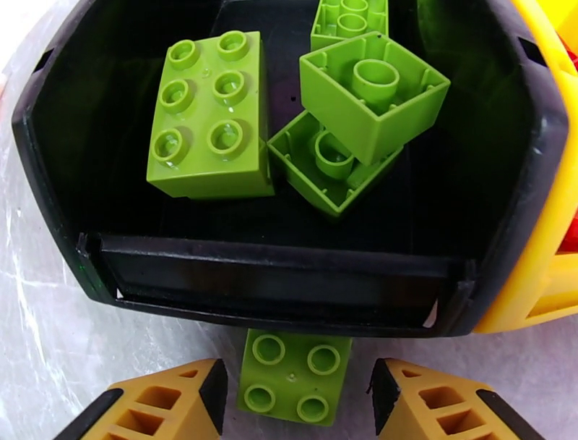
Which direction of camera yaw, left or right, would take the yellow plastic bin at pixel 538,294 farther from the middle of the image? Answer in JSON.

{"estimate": "left"}

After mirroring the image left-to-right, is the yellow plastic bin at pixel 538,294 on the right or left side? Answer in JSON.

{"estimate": "left"}

